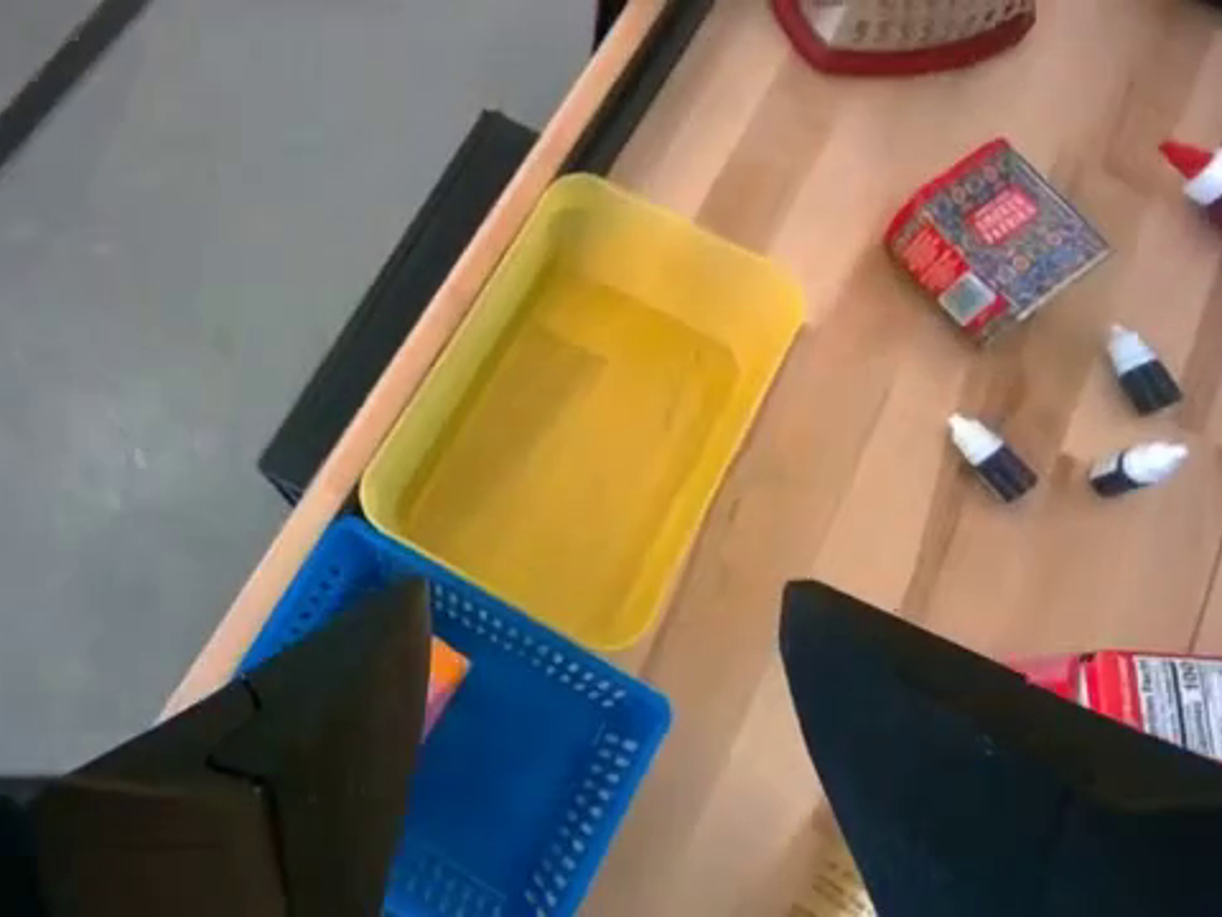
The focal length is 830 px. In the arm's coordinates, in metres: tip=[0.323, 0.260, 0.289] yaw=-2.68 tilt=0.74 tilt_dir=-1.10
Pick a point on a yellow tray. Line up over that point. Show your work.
Yellow tray: at (546, 469)
Going straight down, the gripper lands at: (565, 752)
Error right in the picture ≈ -0.008 m
Error up in the picture ≈ 0.129 m
Picture right, in the arm's axes = (cos(yaw), sin(yaw)) = (cos(-2.68), sin(-2.68)) = (-0.895, -0.445)
Picture up, in the arm's axes = (-sin(yaw), cos(yaw)) = (0.445, -0.895)
Move = error right * picture right + error up * picture up = -0.008 * (-0.895, -0.445) + 0.129 * (0.445, -0.895) = (0.065, -0.112) m
Goal = tip + move = (0.323, 0.260) + (0.065, -0.112) = (0.388, 0.148) m
Distance to move = sqrt(0.065^2 + (-0.112)^2) = 0.129 m
Lined up before the move (within 0.02 m)? 0.129 >= 0.02, so no
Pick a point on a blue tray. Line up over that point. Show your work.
Blue tray: at (546, 737)
Going straight down, the gripper lands at: (565, 752)
Error right in the picture ≈ -0.009 m
Error up in the picture ≈ 0.007 m
Picture right, in the arm's axes = (cos(yaw), sin(yaw)) = (cos(-2.68), sin(-2.68)) = (-0.895, -0.445)
Picture up, in the arm's axes = (-sin(yaw), cos(yaw)) = (0.445, -0.895)
Move = error right * picture right + error up * picture up = -0.009 * (-0.895, -0.445) + 0.007 * (0.445, -0.895) = (0.011, -0.002) m
Goal = tip + move = (0.323, 0.260) + (0.011, -0.002) = (0.334, 0.258) m
Distance to move = sqrt(0.011^2 + (-0.002)^2) = 0.011 m
Lined up before the move (within 0.02 m)? 0.011 < 0.02, so yes
